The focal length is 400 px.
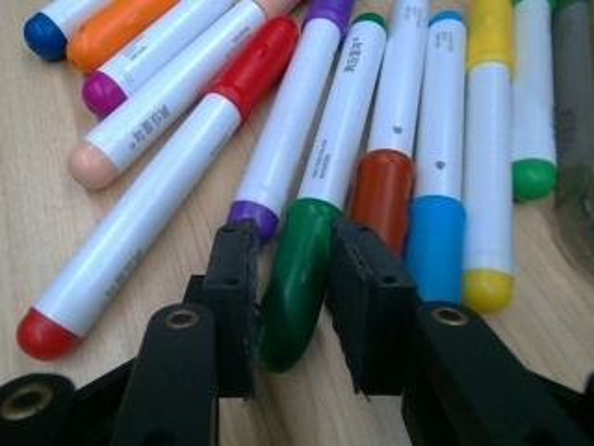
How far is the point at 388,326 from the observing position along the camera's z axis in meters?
0.073

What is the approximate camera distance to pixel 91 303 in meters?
0.101

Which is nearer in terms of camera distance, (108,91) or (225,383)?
(225,383)

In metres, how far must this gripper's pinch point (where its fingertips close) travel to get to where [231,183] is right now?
0.034

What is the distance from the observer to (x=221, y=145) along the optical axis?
0.129 m

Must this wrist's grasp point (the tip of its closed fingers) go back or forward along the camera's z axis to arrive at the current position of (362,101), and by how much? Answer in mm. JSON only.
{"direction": "forward", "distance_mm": 26}

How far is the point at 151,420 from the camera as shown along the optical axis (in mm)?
47

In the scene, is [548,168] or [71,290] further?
[548,168]

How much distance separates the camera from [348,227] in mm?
90

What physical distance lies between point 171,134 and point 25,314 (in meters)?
0.071

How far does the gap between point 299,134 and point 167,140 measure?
0.045 metres

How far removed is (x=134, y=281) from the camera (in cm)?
11.4

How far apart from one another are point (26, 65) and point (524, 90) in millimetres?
179

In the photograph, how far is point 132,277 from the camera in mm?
114

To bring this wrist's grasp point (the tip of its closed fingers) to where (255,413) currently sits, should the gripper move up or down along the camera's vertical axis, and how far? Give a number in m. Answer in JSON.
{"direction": "down", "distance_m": 0.044}

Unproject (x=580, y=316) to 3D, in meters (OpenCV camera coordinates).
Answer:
(0.087, 0.029, 0.132)

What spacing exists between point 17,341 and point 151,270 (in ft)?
0.125

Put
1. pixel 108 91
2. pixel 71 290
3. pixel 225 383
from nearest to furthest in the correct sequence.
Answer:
pixel 225 383
pixel 71 290
pixel 108 91

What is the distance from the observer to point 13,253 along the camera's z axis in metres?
0.111

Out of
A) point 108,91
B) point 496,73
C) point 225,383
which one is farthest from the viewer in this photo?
point 496,73

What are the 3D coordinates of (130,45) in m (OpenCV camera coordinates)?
(-0.056, -0.060, 0.132)

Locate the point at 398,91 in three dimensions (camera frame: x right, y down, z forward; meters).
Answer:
(0.034, -0.044, 0.141)

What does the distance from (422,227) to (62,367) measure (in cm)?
10.6

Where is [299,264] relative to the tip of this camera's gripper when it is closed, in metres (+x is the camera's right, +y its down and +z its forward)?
(0.002, 0.003, -0.022)

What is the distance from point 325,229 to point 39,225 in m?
0.087

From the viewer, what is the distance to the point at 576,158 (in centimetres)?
14.2

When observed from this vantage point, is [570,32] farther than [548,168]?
Yes
